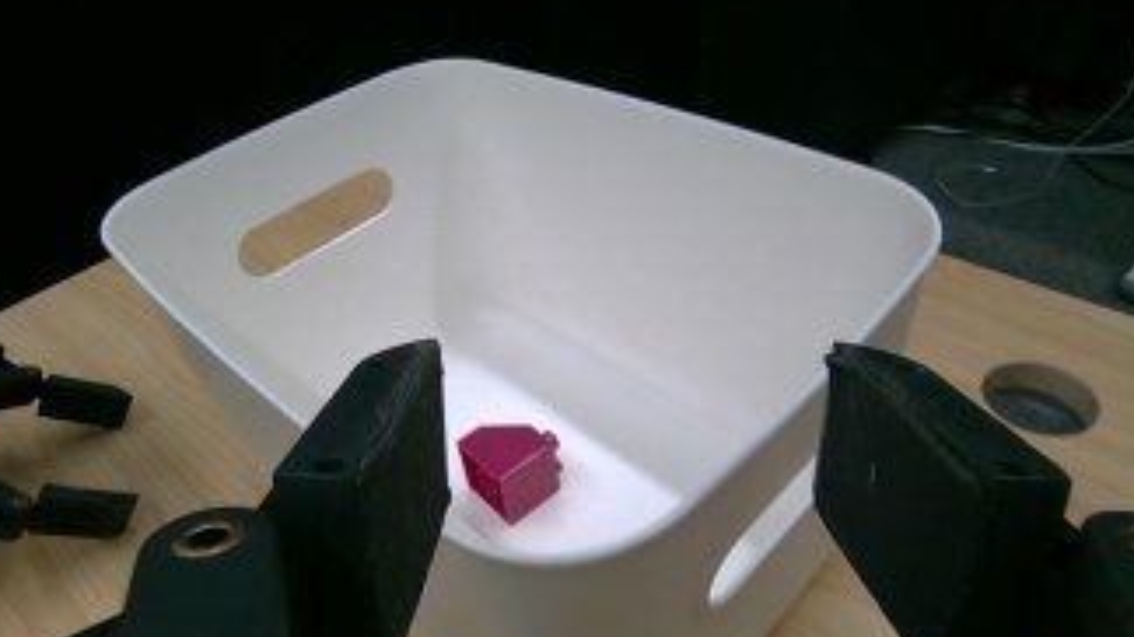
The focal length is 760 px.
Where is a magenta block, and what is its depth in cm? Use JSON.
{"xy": [509, 470], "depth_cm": 31.5}
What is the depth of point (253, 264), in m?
0.521
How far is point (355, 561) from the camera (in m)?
0.073
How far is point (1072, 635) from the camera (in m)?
0.069
